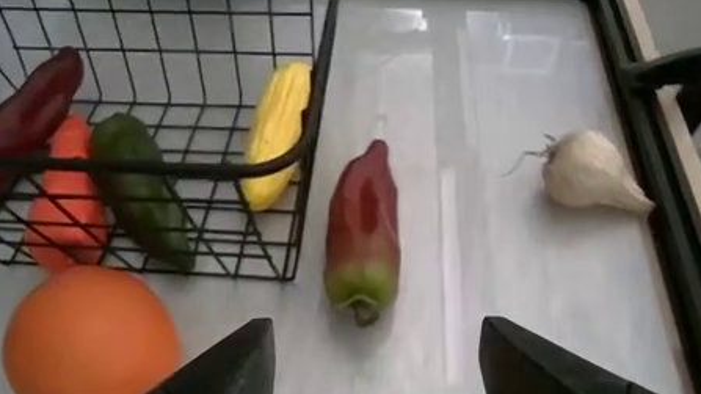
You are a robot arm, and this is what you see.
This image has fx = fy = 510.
Q1. quick depth q: does the basket @ [170, 66] need to go farther from the cam or closer to the cam to get to the carrot?
A1. closer

Q2. From the camera's view, to reach the garlic, which way must the basket @ [170, 66] travel horizontally?
A2. right

Q3. Which horizontal direction in the frame leads the pepper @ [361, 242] to the carrot?
A3. left

Q4. To drag the basket @ [170, 66] across to the pepper, does it go up or down in the image?
A4. down

Q5. To be at the basket @ [170, 66], must the pepper go farther from the camera or closer to it?
A5. farther

